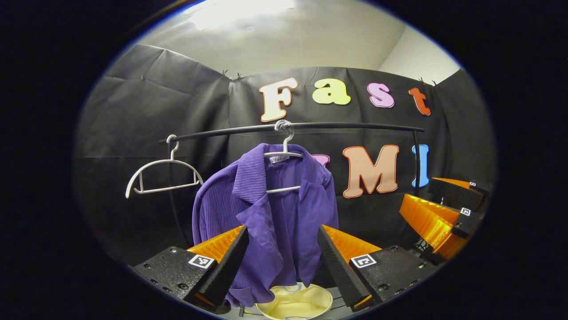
The camera's distance to the spot at pixel <241, 70> is greater than its distance to the spot at pixel <312, 70> by 0.212 m.
Looking at the spot at pixel <180, 215> and the spot at pixel <316, 198>, the camera sits closer to the spot at pixel <316, 198>.
Straight-line distance, the spot at pixel <241, 70> to the spot at pixel <309, 131>: 0.943 m.
The spot at pixel <387, 172> lies at roughly 0.587 m from the camera.
Seen from the camera, the spot at pixel <309, 131> lies at a depth of 0.717 m.
